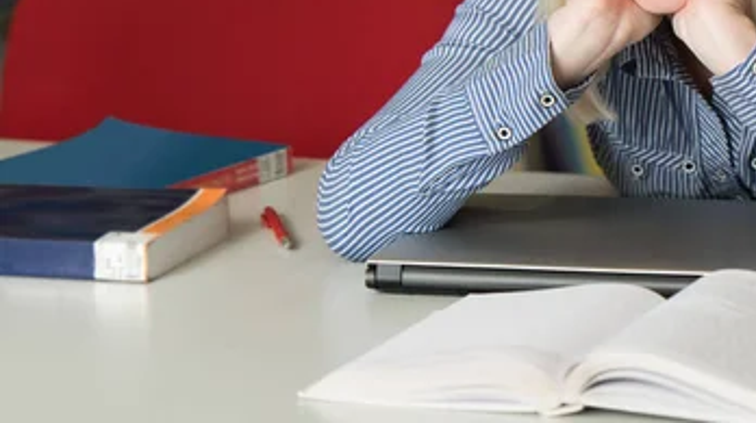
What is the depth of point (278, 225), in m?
2.597
